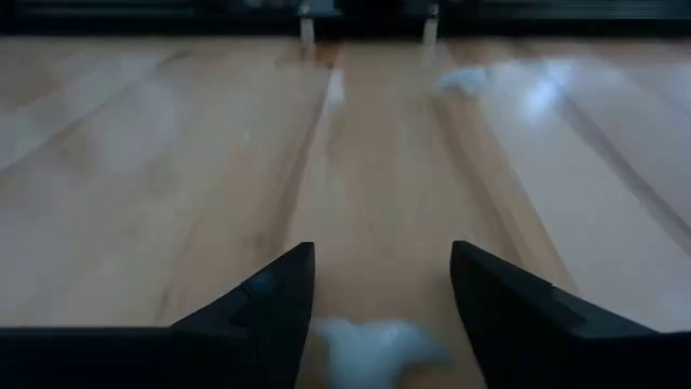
What is the distance between the camera and the table at pixel <373, 162>? No need to be exact. Write numbers in words. -> Sixteen centimetres.
which one closer to camera, the small white trinket at pixel <377, 348> or the surface at <107, 101>? -> The small white trinket at pixel <377, 348>.
Estimate the camera's range to the surface at <476, 223>. No need to be exact. Write numbers in words. -> Twelve centimetres.
Please tell me the depth of the surface at <343, 226> as seen from the camera. No need to be exact. Write numbers in words. -> Twelve centimetres.
Say the depth of the surface at <165, 130>. No need to be exact. Write numbers in words. -> Nineteen centimetres.
